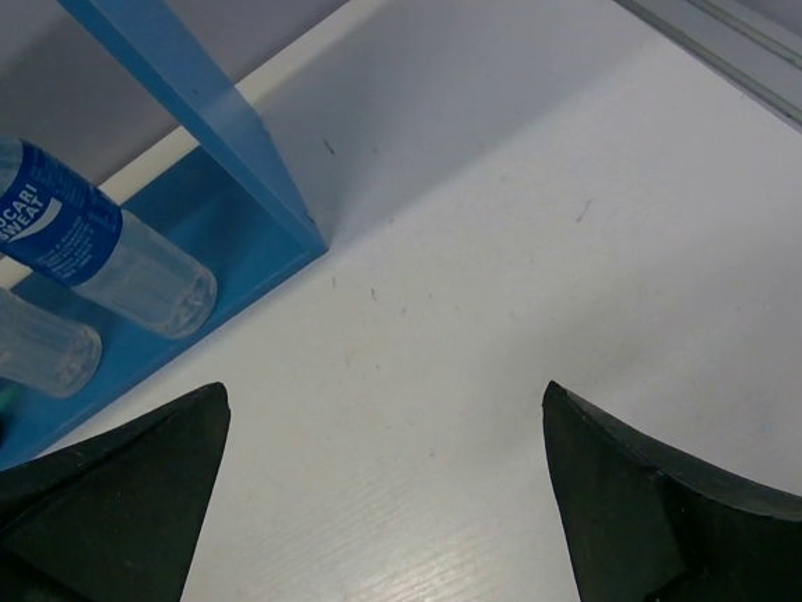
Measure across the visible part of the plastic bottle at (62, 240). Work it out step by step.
True size: about 6.1 cm
Endpoints: (43, 272), (96, 187)
Size in the image = sqrt((96 - 43)^2 + (272 - 187)^2) = 100 px
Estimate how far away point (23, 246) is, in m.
0.308
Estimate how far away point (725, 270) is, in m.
0.299
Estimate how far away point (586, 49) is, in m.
0.400
